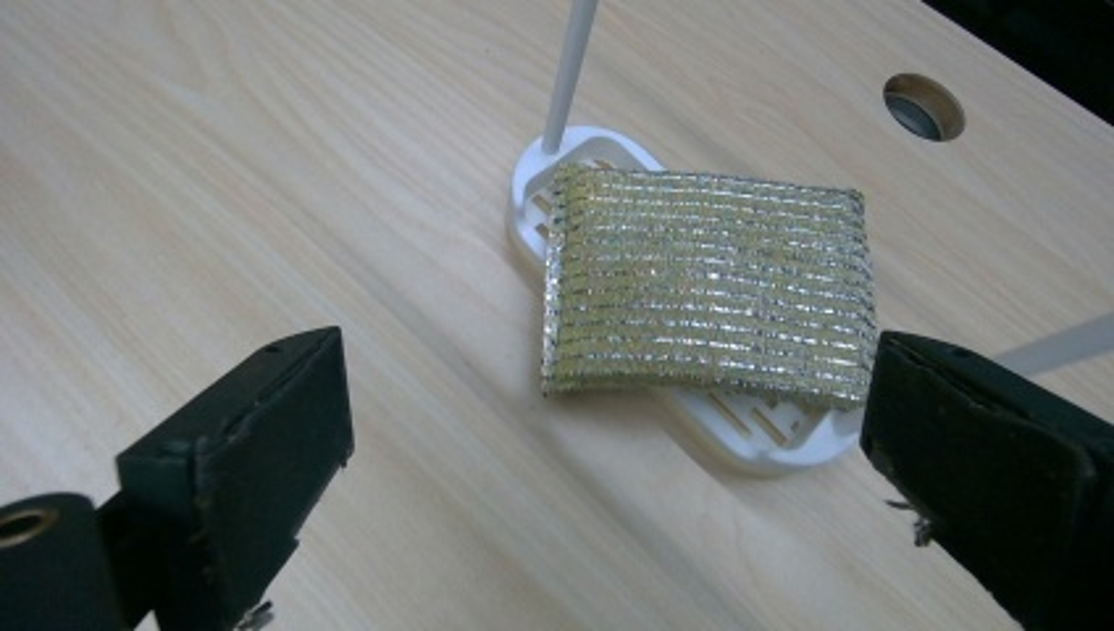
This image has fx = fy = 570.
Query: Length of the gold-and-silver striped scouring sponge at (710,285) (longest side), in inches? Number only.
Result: 4.8
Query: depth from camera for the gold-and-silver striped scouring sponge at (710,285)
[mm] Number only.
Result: 206
